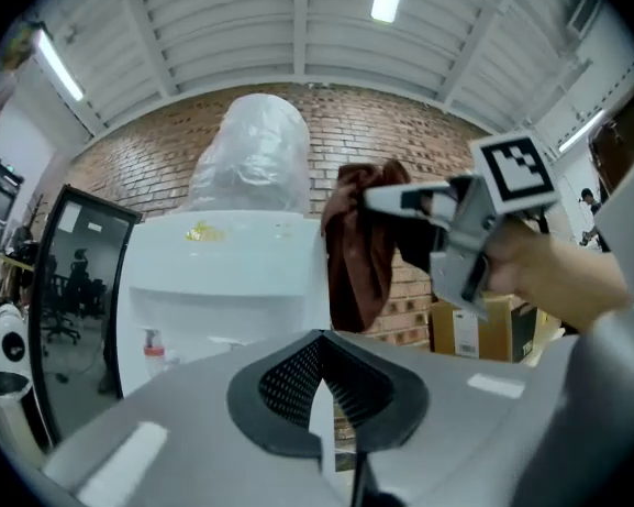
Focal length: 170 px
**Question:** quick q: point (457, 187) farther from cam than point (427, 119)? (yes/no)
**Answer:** no

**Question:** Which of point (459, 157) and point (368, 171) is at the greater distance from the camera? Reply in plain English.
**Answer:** Point (459, 157) is further.

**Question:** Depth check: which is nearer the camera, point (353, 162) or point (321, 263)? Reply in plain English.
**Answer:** Point (321, 263) is nearer.

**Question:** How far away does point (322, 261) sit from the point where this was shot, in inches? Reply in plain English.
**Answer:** Roughly 7.5 inches from the viewpoint.

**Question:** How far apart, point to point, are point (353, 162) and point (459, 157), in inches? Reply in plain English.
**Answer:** Roughly 36.0 inches in a straight line.

